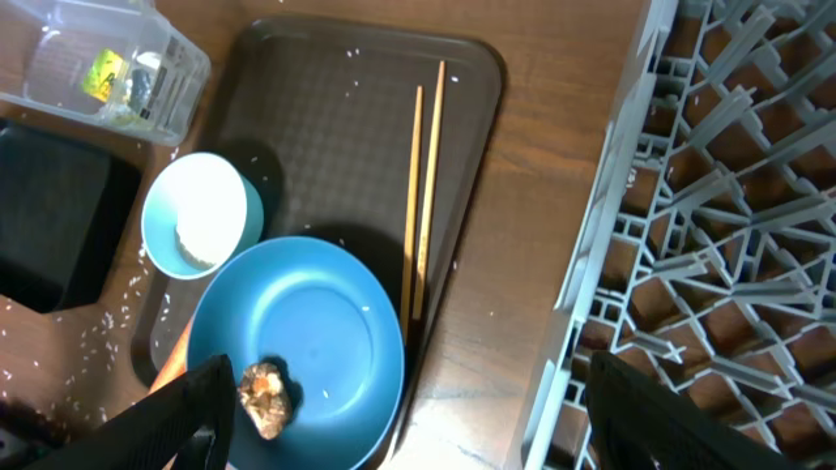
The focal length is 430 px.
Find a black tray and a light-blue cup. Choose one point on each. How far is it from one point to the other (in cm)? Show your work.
Black tray: pixel (68, 187), depth ≈ 50.5 cm
Light-blue cup: pixel (201, 180), depth ≈ 42.7 cm
Gap in the image plane ≈ 20.1 cm
Depth gap = 50.5 − 42.7 = 7.8 cm
Distance = √(gap in the image plane² + depth gap²) = √(20.1² + 7.8²) = 21.6 cm
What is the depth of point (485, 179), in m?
0.377
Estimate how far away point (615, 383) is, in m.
0.087
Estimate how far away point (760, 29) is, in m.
0.262
